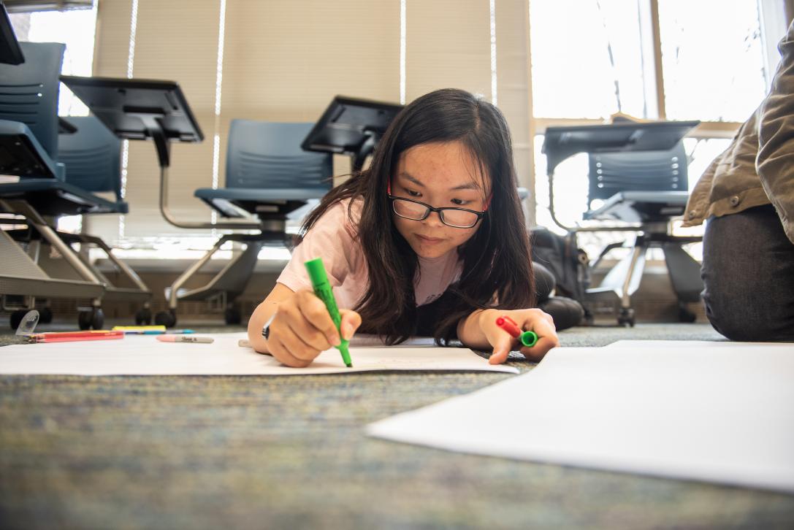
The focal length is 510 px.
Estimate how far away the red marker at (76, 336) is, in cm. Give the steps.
Edge pixels: (28, 338), (124, 334)
True size across the line of sight ≈ 16.0 cm
Apparent size = √((124 - 28)² + (338 - 334)²) = 96 px
Distance = focal length × true size / apparent size = 510 × 16.0 / 96 = 85.0 cm
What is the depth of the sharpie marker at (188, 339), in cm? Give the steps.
Edge pixels: (156, 338), (213, 340)
True size across the line of sight ≈ 9.6 cm
Apparent size = √((213 - 156)² + (340 - 338)²) = 57 px
Distance = focal length × true size / apparent size = 510 × 9.6 / 57 = 85.9 cm
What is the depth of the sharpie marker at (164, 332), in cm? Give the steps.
Edge pixels: (123, 332), (196, 332)
True size across the line of sight ≈ 15.4 cm
Apparent size = 196 - 123 = 73 px
Distance = focal length × true size / apparent size = 510 × 15.4 / 73 = 107.6 cm
